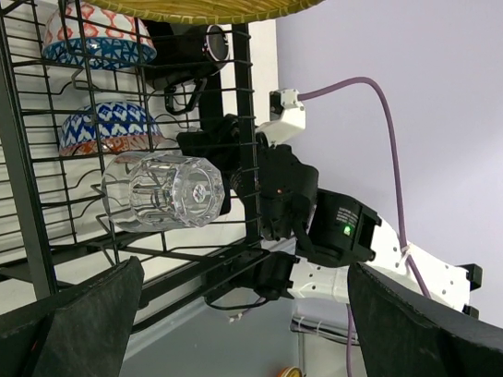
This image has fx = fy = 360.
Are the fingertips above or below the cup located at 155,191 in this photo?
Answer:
Below.
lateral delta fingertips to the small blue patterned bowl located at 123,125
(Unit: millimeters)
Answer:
Left 137 mm.
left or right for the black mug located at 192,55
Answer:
Left.
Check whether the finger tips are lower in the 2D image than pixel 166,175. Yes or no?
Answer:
Yes.
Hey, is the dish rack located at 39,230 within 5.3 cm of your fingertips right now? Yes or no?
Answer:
No.
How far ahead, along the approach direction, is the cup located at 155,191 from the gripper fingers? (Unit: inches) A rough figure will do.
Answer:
Approximately 4 in.
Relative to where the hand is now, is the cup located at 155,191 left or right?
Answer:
Left.
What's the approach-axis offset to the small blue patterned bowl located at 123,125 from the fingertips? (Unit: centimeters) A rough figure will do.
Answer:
Approximately 23 cm.
